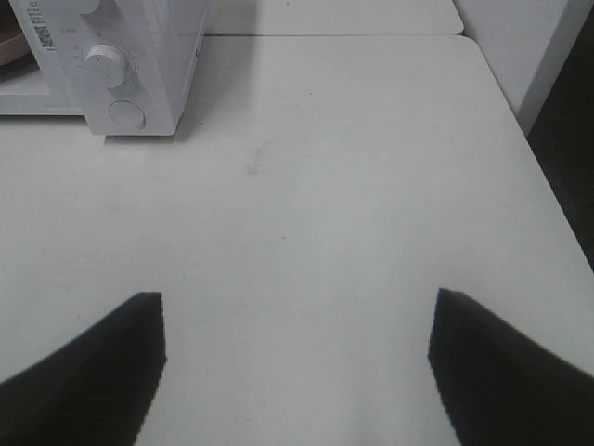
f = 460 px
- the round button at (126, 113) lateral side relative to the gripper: left
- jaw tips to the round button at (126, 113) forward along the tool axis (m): 0.400
